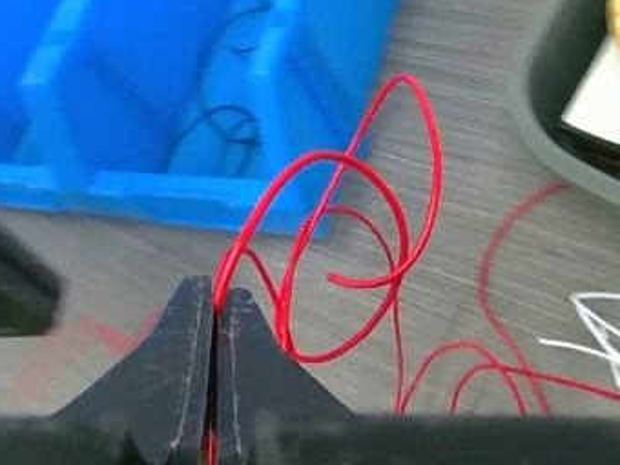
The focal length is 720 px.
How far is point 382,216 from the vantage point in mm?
381

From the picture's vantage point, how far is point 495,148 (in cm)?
37.3

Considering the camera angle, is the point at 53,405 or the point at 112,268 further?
the point at 112,268

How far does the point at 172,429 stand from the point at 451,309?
0.28 meters

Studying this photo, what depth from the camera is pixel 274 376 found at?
93mm

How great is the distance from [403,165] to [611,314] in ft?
0.42

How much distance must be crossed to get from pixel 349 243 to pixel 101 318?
0.16 meters

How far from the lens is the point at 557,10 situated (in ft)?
1.05

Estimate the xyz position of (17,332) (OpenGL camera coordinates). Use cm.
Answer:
(-11.3, -3.9, -26.6)

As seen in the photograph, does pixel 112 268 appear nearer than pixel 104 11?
No

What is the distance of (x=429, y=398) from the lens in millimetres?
328

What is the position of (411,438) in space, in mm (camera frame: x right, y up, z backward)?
(5, -10, -35)

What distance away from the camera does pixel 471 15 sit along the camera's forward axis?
418 millimetres

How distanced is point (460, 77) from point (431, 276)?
119mm

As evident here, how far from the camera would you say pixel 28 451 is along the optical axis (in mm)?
32

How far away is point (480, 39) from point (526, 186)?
0.331ft

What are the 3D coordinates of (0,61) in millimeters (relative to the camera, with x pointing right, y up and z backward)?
(-230, 128, -507)

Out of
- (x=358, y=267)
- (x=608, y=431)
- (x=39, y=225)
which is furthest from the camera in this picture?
(x=39, y=225)

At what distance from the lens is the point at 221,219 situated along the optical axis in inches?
14.92

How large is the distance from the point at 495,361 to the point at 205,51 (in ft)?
0.94

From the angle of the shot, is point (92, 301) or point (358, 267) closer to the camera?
point (358, 267)

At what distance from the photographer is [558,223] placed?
1.124ft

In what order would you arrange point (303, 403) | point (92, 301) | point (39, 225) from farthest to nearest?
point (39, 225), point (92, 301), point (303, 403)
